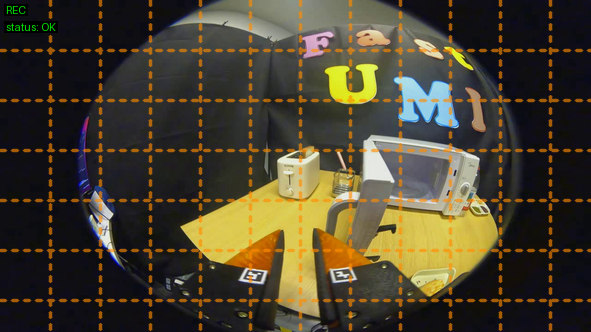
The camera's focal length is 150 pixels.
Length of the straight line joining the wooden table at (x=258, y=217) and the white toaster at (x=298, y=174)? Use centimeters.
22.0
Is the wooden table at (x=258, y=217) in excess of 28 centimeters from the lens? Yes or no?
yes
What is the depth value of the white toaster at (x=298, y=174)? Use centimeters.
51.7
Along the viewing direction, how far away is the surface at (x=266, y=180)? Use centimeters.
109.7
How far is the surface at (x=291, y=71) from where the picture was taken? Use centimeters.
80.6
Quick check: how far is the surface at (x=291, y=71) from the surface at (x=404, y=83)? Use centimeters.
71.9
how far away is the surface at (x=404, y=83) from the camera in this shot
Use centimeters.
49.7
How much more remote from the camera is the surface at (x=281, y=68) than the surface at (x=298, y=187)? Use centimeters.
28.8
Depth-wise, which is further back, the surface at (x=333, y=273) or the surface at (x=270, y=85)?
surface at (x=270, y=85)
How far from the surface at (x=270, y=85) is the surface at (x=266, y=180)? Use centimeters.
80.7
